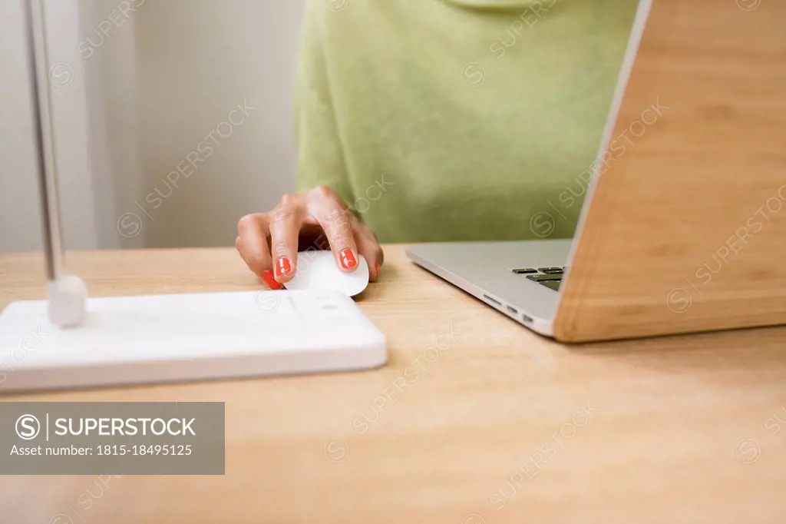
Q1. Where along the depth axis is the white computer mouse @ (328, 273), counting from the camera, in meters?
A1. Depth: 0.61 meters.

